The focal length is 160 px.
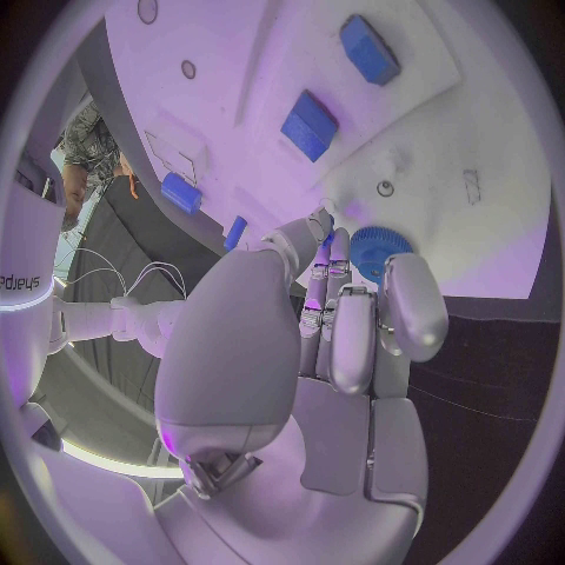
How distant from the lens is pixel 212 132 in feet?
0.352

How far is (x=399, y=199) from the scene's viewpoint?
8.3cm

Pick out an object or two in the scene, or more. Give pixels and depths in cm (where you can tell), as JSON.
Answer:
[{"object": "blue cylinder", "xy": [181, 192], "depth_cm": 20.3}, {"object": "blue gear", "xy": [379, 250], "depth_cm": 11.7}, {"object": "board", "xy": [494, 252]}]

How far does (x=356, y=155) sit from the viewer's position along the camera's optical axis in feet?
0.257

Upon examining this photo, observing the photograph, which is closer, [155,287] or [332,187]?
[332,187]

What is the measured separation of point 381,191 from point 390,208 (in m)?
0.014

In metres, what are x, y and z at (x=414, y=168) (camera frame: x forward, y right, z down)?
(0.062, 0.071, -0.051)

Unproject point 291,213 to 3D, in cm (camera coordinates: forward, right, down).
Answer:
(16.0, 0.6, -5.9)

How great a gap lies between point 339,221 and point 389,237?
45mm

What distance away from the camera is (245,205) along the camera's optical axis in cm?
18.7

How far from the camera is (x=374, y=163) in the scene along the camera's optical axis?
0.246ft

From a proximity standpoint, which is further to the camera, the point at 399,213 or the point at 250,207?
the point at 250,207

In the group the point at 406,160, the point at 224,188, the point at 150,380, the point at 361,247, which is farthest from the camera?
the point at 150,380

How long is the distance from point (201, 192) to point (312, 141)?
230mm

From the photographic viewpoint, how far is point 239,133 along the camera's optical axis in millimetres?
101

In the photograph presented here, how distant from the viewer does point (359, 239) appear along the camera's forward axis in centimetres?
12.1

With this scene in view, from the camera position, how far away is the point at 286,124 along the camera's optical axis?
60mm

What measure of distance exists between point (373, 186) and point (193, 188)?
246mm
